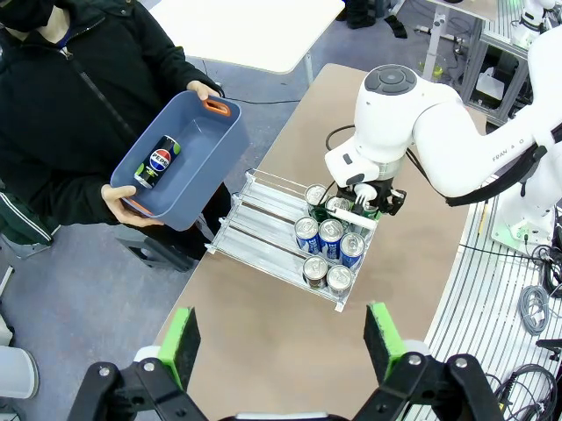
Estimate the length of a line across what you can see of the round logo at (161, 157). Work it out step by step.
True span ≈ 4.8 cm
Endpoints: (152, 167), (168, 151)
Span in pixels = sqrt((168 - 152)^2 + (167 - 151)^2) = 23 px
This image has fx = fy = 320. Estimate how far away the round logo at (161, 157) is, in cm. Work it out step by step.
Depth = focal length * true span / span in pixels = 320 * 4.8 / 23 = 66.8 cm
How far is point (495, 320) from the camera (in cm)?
73.5
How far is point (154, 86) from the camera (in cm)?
70.9
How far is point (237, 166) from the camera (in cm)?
203.6
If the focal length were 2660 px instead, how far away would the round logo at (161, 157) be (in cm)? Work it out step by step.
Depth = focal length * true span / span in pixels = 2660 * 4.8 / 23 = 555.1 cm
